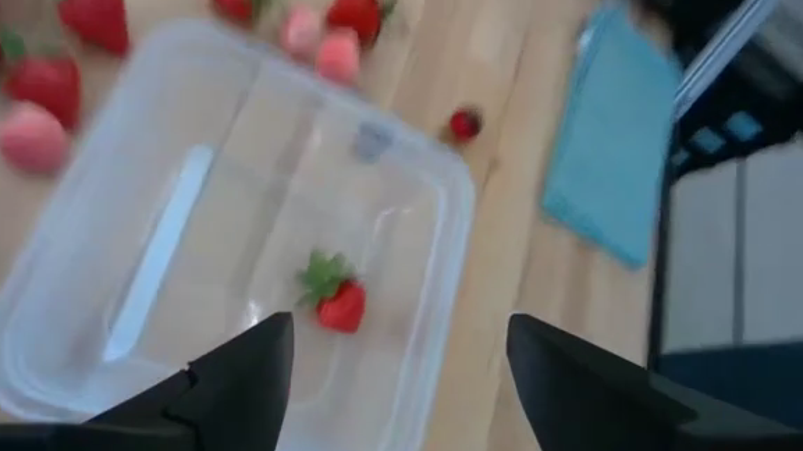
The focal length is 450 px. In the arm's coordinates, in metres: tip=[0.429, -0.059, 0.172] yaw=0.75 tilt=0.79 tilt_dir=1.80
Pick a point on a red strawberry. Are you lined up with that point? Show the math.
Red strawberry: pixel (337, 301)
Going straight down, the gripper lands at: (255, 369)
Error right in the image ≈ 0.033 m
Error up in the image ≈ 0.034 m
Image right, in the arm's axes = (cos(yaw), sin(yaw)) = (cos(0.75), sin(0.75)) = (0.732, 0.682)
Image up, in the arm's axes = (-sin(yaw), cos(yaw)) = (-0.682, 0.732)
Move = error right × image right + error up × image up = 0.033 × (0.732, 0.682) + 0.034 × (-0.682, 0.732) = (0.001, 0.047) m
Target = tip + move = (0.429, -0.059) + (0.001, 0.047) = (0.430, -0.012) m
Distance to move = √(0.001² + 0.047²) = 0.047 m
Lined up (within 0.02 m)? 0.047 ≥ 0.02, so no
